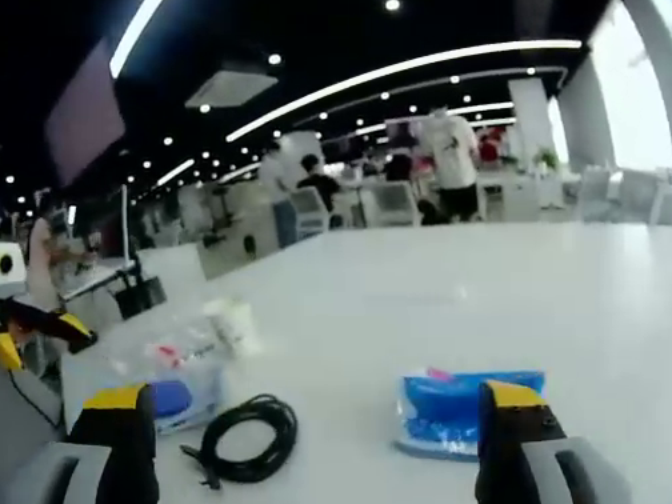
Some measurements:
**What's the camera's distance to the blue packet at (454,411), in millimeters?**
around 204 millimeters

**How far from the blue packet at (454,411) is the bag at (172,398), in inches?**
around 12.4 inches

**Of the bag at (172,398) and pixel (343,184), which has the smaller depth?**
the bag at (172,398)

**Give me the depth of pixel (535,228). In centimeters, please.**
around 75.5 centimeters

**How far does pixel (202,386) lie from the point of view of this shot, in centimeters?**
around 29.5 centimeters

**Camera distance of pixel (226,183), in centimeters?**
around 515.3 centimeters

